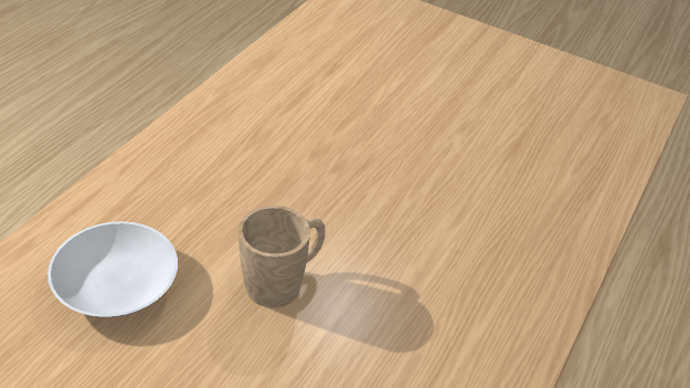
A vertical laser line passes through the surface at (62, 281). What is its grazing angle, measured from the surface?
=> approximately 45°
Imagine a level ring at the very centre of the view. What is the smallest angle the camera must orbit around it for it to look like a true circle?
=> approximately 47°
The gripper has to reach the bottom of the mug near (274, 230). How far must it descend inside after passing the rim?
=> approximately 3.3 inches
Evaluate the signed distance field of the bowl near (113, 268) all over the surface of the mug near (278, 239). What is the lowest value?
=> approximately 2.6 inches
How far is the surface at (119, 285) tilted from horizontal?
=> approximately 0°
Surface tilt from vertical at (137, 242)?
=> approximately 49°
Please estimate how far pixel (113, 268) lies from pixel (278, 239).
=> approximately 7.1 inches
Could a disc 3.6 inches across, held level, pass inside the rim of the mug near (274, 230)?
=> no
